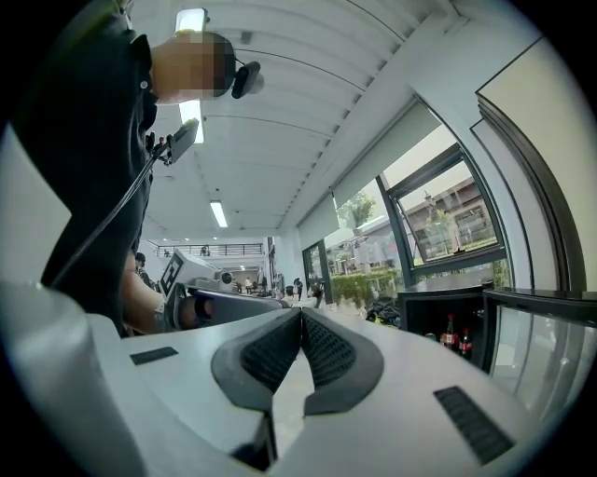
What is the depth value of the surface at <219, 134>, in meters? Roughly 1.281 m
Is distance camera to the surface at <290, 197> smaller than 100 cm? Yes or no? No
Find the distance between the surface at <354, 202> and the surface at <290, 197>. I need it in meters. Roughly 1.236 m
